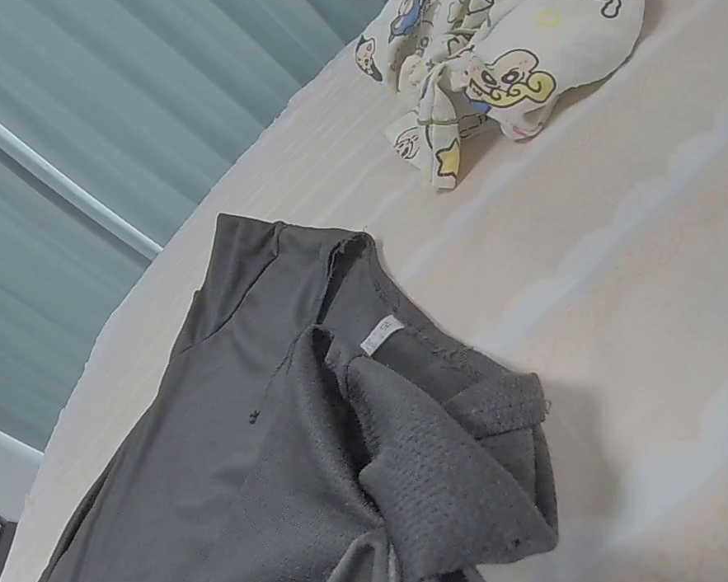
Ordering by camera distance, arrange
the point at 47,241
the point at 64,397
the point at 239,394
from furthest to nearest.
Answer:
1. the point at 64,397
2. the point at 47,241
3. the point at 239,394

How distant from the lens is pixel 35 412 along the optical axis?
76.05 inches

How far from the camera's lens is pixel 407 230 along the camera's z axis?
0.242 metres

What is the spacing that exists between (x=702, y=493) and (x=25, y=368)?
2.473 metres

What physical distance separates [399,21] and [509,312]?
0.300m

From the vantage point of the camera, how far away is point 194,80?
1.368 meters

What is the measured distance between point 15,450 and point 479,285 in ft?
9.334

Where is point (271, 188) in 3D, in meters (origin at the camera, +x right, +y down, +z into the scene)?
(-0.130, -0.144, 0.589)

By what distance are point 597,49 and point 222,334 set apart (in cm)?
33.0

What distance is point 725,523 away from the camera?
6.8 cm

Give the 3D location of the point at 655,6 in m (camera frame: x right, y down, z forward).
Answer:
(0.172, -0.175, 0.197)

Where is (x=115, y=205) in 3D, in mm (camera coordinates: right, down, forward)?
(-961, -334, 1523)

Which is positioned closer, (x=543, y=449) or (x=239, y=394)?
(x=543, y=449)

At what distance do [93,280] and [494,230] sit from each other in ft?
6.218

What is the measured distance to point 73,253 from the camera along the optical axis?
5.177 ft

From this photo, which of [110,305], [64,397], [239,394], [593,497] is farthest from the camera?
[64,397]

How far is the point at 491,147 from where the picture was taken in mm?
232

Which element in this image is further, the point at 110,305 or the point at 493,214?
the point at 110,305

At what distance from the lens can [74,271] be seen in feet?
5.293

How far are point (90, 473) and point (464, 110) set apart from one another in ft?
1.929

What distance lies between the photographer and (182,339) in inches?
15.62

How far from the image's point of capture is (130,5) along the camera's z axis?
46.75 inches

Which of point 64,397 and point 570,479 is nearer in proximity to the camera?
point 570,479
